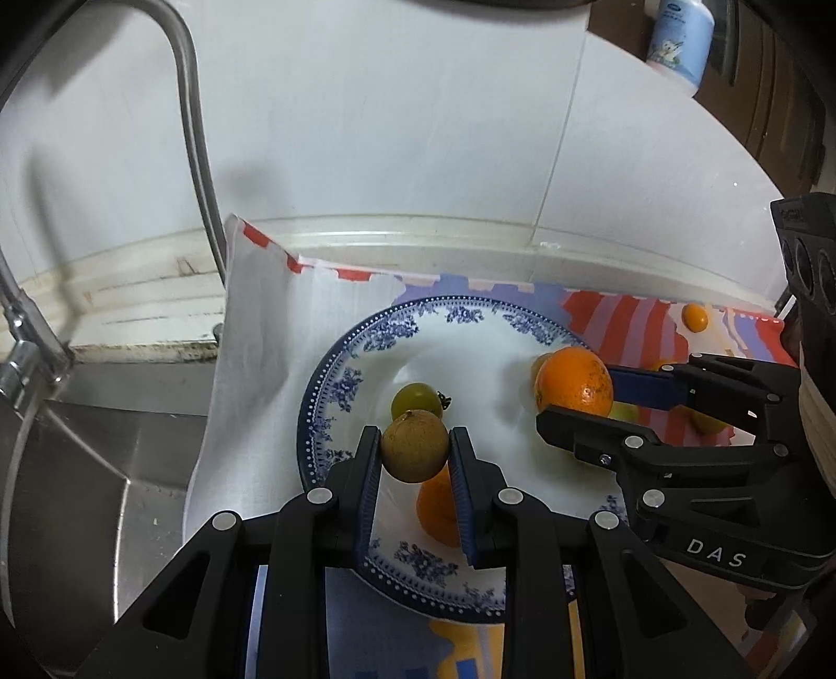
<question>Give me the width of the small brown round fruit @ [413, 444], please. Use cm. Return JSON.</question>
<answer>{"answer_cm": 2.3}</answer>
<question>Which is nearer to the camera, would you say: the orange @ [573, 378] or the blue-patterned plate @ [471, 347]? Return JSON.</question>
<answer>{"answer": "orange"}</answer>
